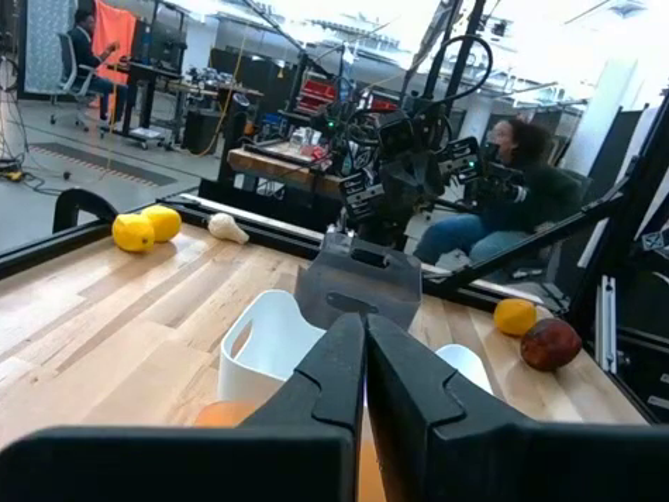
1. Am I right that the yellow lemon @ (133, 230) is wider than 20 millimetres? Write 1 for yes and 0 for no.
1
